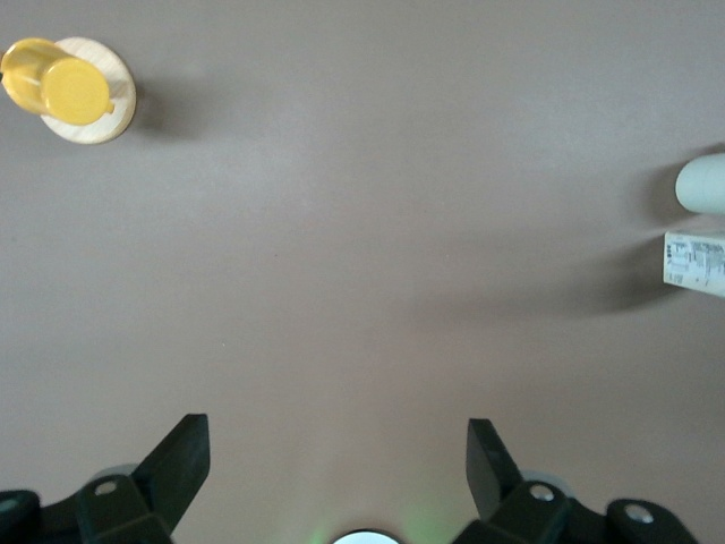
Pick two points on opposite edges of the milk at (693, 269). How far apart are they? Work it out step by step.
Real span ≈ 6.9 cm
Opposite edges: (692, 289), (696, 236)
Apparent span = √((696 - 692)² + (289 - 236)²) = 53 px
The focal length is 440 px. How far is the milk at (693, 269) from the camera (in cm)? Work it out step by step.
Distance from the camera = focal length · real span / apparent span = 440 · 6.9 / 53 = 57.3 cm
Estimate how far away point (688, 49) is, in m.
0.56
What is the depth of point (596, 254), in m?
0.61
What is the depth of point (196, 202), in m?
0.60
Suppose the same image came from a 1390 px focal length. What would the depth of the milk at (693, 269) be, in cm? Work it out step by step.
Distance from the camera = focal length · real span / apparent span = 1390 · 6.9 / 53 = 181.0 cm
